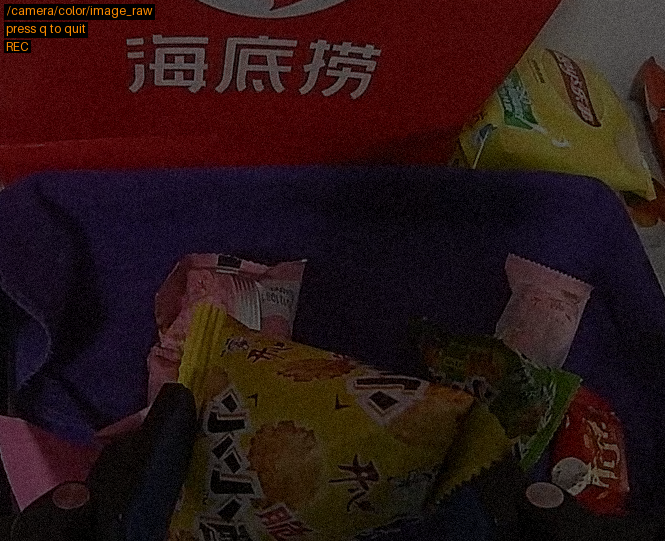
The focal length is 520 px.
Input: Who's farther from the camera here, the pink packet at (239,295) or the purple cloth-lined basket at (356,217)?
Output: The purple cloth-lined basket
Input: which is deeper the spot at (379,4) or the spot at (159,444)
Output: The spot at (379,4)
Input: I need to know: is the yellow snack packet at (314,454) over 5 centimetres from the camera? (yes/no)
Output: Yes
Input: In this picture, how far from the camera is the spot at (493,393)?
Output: 18.9 centimetres
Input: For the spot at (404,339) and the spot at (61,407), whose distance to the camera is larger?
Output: The spot at (404,339)
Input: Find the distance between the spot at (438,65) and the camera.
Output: 19.5 centimetres
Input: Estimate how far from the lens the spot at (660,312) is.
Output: 25.4 centimetres
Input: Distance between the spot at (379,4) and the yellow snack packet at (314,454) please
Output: 14.7 centimetres
